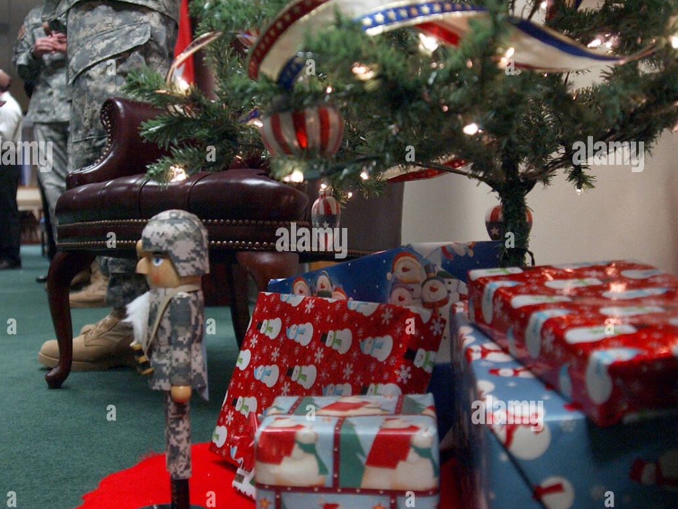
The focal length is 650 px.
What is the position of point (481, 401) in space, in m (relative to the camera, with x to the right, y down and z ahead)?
(0.14, 0.14, 0.64)

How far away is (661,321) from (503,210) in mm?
373

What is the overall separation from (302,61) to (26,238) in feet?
29.8

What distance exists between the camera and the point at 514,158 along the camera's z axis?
88cm

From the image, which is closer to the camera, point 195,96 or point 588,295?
point 588,295

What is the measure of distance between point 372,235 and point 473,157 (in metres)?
1.67

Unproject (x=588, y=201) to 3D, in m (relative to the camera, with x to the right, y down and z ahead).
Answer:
(0.61, -0.13, 1.64)

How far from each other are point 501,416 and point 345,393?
0.37 metres

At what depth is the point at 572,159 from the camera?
2.98 ft

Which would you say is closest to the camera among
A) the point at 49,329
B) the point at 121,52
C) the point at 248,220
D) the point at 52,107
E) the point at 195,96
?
the point at 195,96

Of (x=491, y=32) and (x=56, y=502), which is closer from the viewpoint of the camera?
(x=491, y=32)

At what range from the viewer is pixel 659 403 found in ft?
1.72

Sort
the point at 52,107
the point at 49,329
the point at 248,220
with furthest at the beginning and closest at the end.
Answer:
the point at 52,107 > the point at 49,329 > the point at 248,220

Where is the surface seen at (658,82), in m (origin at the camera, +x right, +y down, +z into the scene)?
(0.37, -0.20, 0.78)

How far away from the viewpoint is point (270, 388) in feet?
3.33

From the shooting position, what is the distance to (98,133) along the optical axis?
1.79 metres

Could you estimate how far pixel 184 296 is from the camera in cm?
75

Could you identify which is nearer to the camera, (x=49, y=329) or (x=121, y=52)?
(x=121, y=52)

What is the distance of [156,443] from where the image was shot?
1104mm

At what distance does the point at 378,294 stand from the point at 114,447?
521 mm

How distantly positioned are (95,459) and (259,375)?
30 cm

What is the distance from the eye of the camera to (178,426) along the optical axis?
76 cm

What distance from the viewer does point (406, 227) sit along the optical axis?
118 inches
